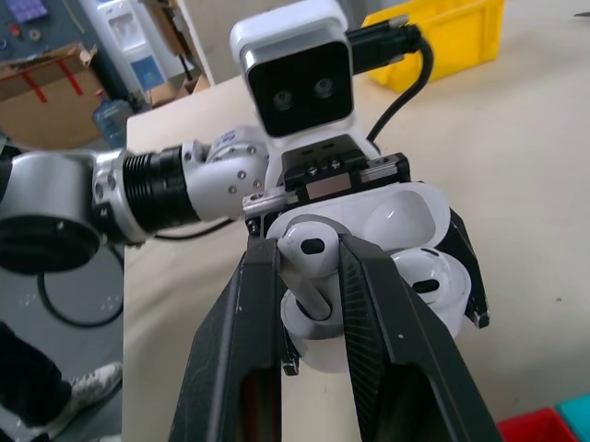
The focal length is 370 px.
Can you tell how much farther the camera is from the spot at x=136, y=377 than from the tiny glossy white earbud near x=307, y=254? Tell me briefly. by 17.4 cm
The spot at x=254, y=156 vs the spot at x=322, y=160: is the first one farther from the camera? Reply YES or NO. YES.
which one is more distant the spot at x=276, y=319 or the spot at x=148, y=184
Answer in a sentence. The spot at x=148, y=184 lies farther out.
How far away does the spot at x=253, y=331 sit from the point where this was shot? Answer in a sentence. That's 6.2 cm.
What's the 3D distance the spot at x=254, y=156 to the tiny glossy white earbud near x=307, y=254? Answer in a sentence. I get 15.5 cm.
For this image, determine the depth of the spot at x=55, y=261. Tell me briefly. Roughly 24.9 cm.
